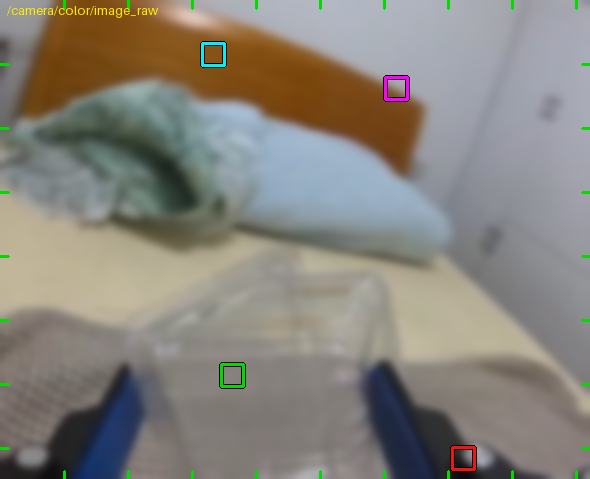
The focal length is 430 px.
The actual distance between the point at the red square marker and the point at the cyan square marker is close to 1.74 metres.
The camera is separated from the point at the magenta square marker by 2.01 metres.
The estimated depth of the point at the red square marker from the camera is 0.07 metres.
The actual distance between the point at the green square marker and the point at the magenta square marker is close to 2.12 metres.
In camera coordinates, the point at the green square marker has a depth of 0.11 metres.
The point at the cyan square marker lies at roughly 1.59 metres from the camera.
